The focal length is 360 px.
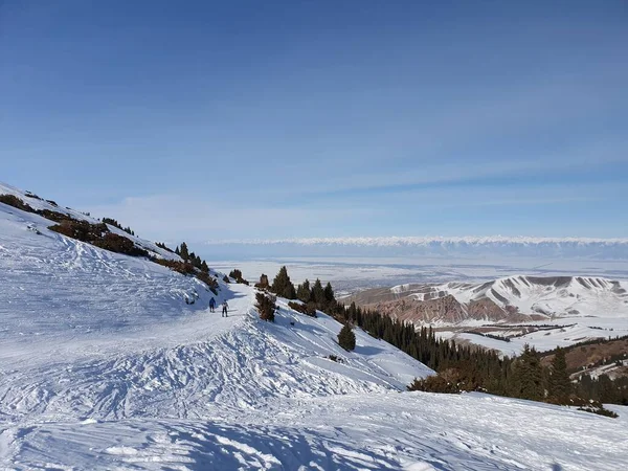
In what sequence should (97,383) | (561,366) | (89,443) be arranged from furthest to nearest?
1. (561,366)
2. (97,383)
3. (89,443)

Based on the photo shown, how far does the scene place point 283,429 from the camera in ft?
26.5

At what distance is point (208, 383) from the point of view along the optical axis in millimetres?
14195

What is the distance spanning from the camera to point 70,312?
1791 centimetres

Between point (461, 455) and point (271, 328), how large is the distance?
57.9 feet

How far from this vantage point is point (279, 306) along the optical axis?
3072 cm

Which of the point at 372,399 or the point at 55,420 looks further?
the point at 372,399

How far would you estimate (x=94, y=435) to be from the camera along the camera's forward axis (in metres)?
6.04

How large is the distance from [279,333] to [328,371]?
5476mm

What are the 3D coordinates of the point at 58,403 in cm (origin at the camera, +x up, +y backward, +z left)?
(-457, -967, 696)

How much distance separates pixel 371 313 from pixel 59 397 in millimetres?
68162

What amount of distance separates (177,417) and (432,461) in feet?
24.0

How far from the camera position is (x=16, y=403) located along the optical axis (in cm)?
920

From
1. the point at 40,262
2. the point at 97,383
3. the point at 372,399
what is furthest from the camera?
the point at 40,262

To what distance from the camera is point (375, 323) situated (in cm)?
6769

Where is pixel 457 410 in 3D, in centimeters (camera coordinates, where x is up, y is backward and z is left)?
(-634, -1287, -521)

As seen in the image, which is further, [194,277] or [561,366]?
[561,366]

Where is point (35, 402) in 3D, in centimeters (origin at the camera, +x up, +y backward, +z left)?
(-443, -943, 739)

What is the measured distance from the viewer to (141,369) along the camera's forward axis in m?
13.4

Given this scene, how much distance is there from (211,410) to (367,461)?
680cm

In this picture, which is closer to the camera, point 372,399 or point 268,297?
point 372,399

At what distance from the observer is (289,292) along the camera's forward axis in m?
42.2

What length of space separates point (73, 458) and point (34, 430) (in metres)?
1.69
